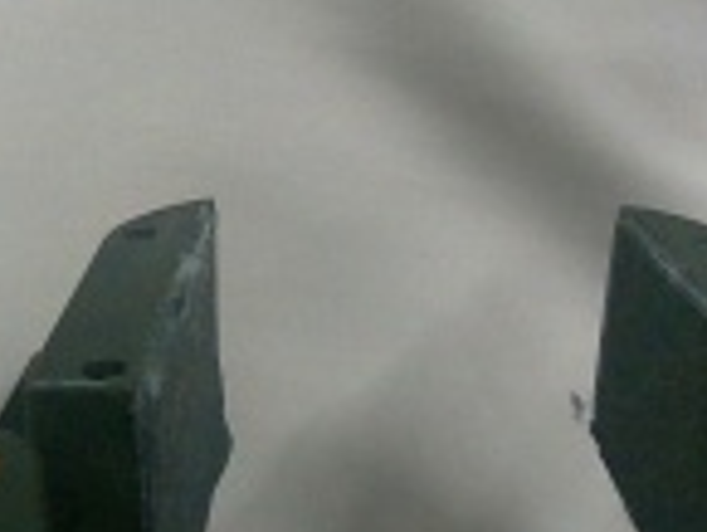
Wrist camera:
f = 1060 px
**Can you tell how far point (465, 329) is from the camera? Tell me briefly.**
Around 15.8 centimetres.

**Can you tell how far point (104, 417) is from the camera? Tell me briefly.**
Around 7.4 centimetres.

**Can you tell how far point (21, 324) is from the camera? Tell me briefly.**
Around 14.9 centimetres.

**Can you tell how far point (470, 529) is from the camera? Tell me briefly.**
Around 14.2 centimetres.

